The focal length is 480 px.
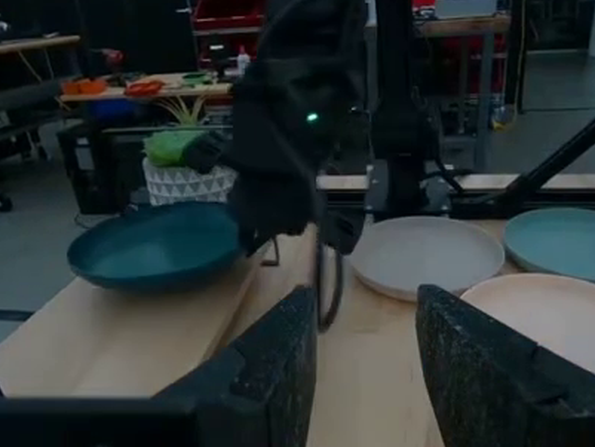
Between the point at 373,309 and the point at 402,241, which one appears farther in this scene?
the point at 402,241

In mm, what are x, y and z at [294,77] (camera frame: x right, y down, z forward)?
(-1, -101, 335)

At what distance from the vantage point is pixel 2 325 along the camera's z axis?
2167 millimetres

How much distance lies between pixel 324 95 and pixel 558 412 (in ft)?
1.060

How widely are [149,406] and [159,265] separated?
1.706ft

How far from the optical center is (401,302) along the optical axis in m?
0.518

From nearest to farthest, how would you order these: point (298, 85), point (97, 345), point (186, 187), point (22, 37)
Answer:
point (298, 85) → point (97, 345) → point (186, 187) → point (22, 37)

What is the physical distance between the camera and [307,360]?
8.9cm

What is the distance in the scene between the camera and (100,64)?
3.428m

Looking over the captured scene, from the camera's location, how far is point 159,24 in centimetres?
431.4

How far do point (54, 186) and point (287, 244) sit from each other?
3.679 m

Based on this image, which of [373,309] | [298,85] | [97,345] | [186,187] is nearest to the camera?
[298,85]

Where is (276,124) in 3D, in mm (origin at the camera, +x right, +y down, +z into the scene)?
(-14, -71, 345)

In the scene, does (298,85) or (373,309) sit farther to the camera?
(373,309)

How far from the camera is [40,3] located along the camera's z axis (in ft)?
14.110

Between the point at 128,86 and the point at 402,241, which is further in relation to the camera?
the point at 128,86

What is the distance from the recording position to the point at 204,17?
13.053 feet

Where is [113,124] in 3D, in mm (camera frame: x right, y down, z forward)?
(-1172, -637, 3167)

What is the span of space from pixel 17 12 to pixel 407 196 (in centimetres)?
480.4

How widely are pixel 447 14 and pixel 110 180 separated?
229.7 cm

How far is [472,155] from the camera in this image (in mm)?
3338

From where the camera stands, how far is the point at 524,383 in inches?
2.40

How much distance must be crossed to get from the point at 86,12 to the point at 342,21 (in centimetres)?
464.9
